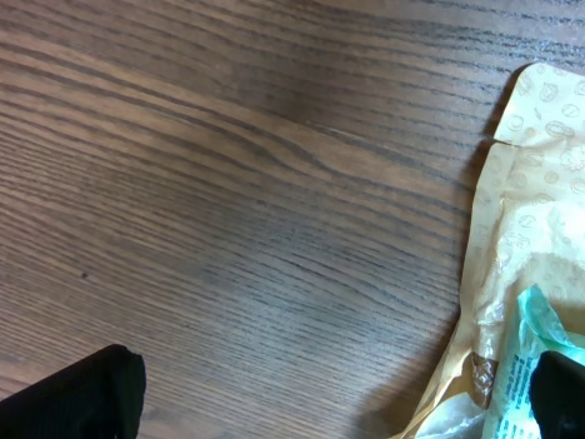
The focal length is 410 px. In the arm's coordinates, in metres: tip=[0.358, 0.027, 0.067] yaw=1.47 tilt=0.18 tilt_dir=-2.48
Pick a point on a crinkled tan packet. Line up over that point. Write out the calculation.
Crinkled tan packet: pixel (565, 166)
Spot straight below the gripper: (354, 251)
Error right in the picture: about 0.074 m
Error up in the picture: about 0.038 m
Picture right, in the arm's axes = (cos(yaw), sin(yaw)) = (cos(1.47), sin(1.47)) = (0.101, 0.995)
Picture up, in the arm's axes = (-sin(yaw), cos(yaw)) = (-0.995, 0.101)
Move = error right * picture right + error up * picture up = 0.074 * (0.101, 0.995) + 0.038 * (-0.995, 0.101) = (-0.030, 0.077) m
Goal = tip + move = (0.358, 0.027) + (-0.030, 0.077) = (0.328, 0.104) m
Length of the move = sqrt((-0.030)^2 + 0.077^2) = 0.083 m
Lined up already (within 0.02 m)? 0.083 >= 0.02, so no
